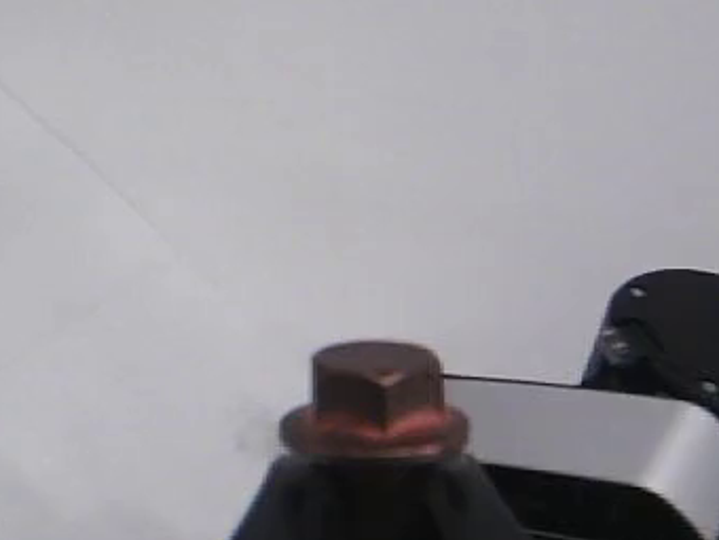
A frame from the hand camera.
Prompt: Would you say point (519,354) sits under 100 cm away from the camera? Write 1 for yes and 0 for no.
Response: 1

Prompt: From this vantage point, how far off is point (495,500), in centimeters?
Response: around 10.3 cm

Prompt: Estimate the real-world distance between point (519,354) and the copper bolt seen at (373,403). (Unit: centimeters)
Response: around 52.3 cm

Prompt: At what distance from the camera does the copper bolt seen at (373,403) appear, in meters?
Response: around 0.104 m

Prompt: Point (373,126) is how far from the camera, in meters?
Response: around 0.594 m

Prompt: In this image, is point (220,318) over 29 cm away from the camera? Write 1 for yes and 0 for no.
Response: 1

